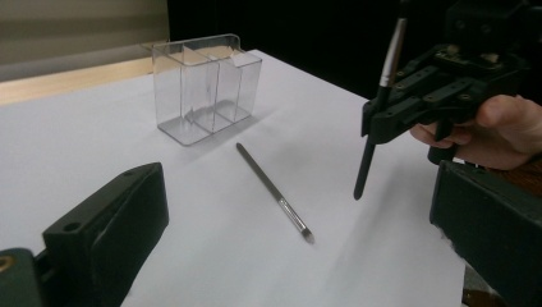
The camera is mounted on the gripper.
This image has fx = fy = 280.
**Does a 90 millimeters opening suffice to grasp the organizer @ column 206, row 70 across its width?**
No

